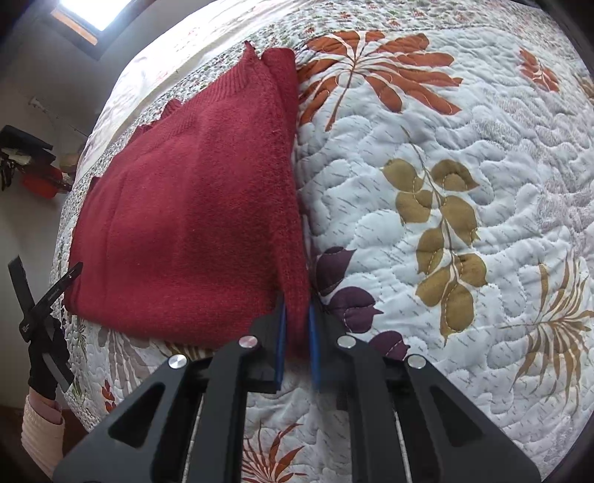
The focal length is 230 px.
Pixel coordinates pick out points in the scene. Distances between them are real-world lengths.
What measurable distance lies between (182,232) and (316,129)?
4.74 inches

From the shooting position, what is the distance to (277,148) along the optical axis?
128 mm

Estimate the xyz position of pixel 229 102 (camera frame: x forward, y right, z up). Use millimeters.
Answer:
(177, -64, 133)

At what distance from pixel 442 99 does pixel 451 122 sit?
0.023 meters

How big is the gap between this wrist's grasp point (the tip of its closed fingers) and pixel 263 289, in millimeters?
24

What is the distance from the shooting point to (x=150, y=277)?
0.168m

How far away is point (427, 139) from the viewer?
0.109 metres

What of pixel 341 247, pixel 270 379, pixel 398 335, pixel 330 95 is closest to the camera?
pixel 270 379

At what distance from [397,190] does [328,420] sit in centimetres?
13.4

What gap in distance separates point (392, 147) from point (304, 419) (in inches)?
6.52

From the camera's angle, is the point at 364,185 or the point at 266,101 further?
the point at 266,101

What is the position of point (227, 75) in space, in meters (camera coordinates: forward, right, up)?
(0.198, -0.081, 0.191)

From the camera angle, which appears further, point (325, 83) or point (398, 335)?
point (325, 83)

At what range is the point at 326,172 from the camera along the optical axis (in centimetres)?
12.5

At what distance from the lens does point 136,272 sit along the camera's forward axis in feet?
0.575

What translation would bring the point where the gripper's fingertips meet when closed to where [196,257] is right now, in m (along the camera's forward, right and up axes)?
(0.018, -0.071, 0.027)

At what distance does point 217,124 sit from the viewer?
0.172 metres

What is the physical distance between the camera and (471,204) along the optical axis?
0.096m

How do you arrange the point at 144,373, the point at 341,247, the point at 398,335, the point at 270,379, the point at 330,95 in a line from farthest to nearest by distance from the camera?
the point at 144,373 > the point at 330,95 > the point at 341,247 > the point at 398,335 > the point at 270,379

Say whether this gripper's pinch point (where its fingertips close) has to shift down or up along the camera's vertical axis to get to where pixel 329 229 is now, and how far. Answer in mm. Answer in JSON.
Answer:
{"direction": "up", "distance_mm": 44}

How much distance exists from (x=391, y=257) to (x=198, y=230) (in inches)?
4.86

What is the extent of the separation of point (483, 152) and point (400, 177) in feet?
0.207

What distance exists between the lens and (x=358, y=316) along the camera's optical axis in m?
0.095

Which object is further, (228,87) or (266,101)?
(228,87)

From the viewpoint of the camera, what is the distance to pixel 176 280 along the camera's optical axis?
0.154 m

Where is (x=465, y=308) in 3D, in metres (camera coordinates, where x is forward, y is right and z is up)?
(0.087, 0.083, -0.032)

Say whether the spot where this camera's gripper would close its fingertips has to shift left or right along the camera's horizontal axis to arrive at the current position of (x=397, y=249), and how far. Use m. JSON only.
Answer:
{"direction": "right", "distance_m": 0.046}
